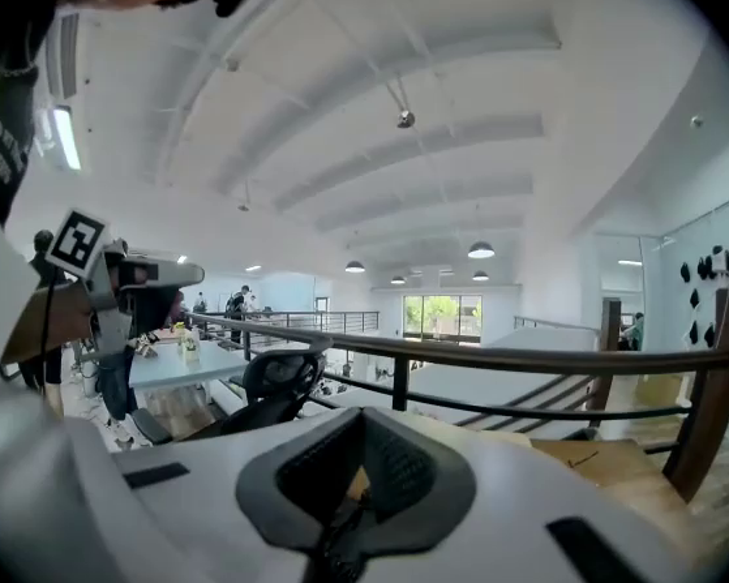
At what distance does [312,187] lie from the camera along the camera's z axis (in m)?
3.741

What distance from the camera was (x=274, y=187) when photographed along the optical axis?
11.767ft

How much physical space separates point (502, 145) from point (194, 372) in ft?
14.368

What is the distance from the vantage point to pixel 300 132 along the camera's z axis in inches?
89.62

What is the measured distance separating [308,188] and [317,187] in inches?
9.69

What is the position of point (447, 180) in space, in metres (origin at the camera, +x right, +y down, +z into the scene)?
(1.612, -2.181, 3.426)

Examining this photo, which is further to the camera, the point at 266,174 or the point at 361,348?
the point at 266,174

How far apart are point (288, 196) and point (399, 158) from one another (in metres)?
2.544

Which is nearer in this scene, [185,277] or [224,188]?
[185,277]

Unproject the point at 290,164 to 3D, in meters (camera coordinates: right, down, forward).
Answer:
(-1.286, -2.214, 3.023)

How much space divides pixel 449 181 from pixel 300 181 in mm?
2911

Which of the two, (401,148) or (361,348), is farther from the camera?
(401,148)

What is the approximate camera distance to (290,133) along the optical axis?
2.292m

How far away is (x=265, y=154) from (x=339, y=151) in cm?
118.5

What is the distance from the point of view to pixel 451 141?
2.447m

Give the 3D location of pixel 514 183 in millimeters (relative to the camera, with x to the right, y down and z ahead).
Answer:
(2942, -2189, 3094)

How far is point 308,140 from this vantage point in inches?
99.13

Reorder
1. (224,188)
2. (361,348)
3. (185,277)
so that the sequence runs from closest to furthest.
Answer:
(185,277) → (361,348) → (224,188)

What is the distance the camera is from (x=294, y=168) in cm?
314.4

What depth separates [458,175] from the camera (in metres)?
3.238

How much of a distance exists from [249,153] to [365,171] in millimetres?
1924

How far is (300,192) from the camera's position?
390.7 cm

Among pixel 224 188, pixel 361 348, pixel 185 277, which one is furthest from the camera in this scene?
pixel 224 188
